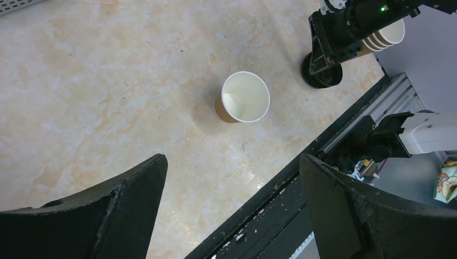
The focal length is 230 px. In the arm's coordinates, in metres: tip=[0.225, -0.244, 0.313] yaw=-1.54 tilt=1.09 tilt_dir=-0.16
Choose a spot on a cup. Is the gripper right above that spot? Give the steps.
Cup: at (242, 104)
Spot straight below the gripper: (176, 168)
Offset right in the picture ≈ 0.126 m
Offset up in the picture ≈ 0.131 m
Picture right, in the arm's axes = (cos(yaw), sin(yaw)) = (cos(-1.54), sin(-1.54)) = (0.031, -1.000)
Picture up, in the arm's axes = (-sin(yaw), cos(yaw)) = (1.000, 0.031)
Move = offset right × picture right + offset up × picture up = 0.126 × (0.031, -1.000) + 0.131 × (1.000, 0.031) = (0.135, -0.122) m
Goal = tip + move = (0.225, -0.244) + (0.135, -0.122) = (0.360, -0.366) m
Length of the move = √(0.135² + (-0.122)²) = 0.182 m
Lined up (within 0.02 m)? 0.182 ≥ 0.02, so no
